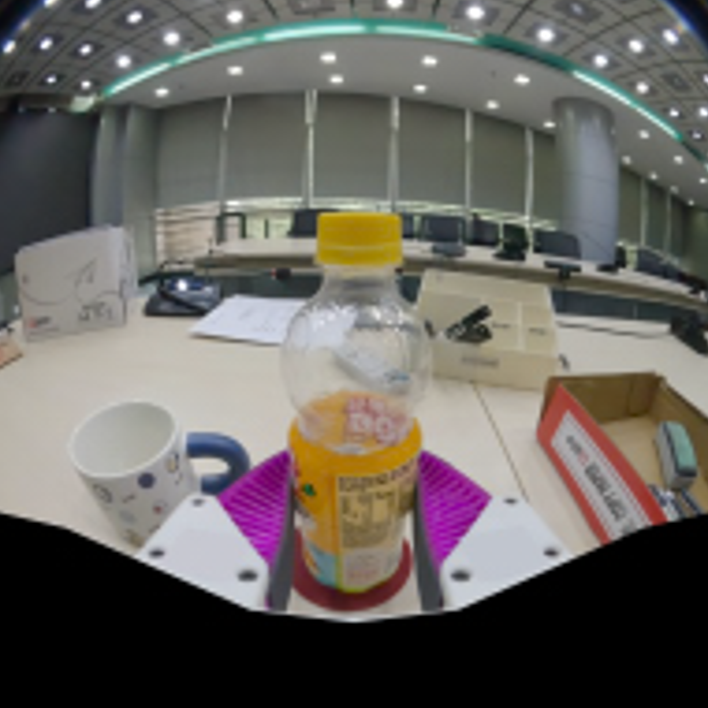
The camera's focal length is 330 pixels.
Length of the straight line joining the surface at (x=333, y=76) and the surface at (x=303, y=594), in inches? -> 198.3 inches
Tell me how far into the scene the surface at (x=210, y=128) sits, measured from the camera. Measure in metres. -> 3.891 metres
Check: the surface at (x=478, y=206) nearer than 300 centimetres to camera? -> no
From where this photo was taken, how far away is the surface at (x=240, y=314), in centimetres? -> 63.9 centimetres
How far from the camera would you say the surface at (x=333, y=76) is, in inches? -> 128.4 inches
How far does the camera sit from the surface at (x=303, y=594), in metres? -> 0.164 metres
